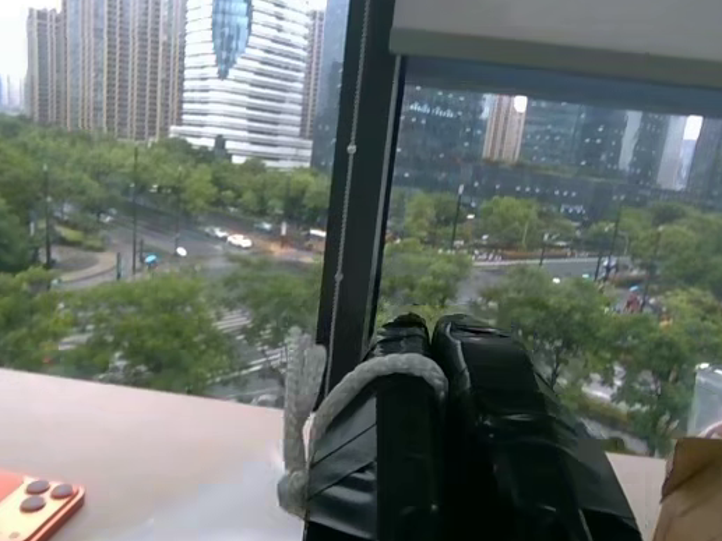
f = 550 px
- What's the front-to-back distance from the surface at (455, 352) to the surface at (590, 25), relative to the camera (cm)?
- Around 56.2 cm, I think.
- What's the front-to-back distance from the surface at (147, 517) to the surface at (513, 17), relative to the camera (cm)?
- Around 22.4 cm, I think.
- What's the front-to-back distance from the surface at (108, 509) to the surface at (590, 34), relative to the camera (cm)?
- Around 21.4 cm, I think.
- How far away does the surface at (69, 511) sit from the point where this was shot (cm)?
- It's 41.4 cm away.
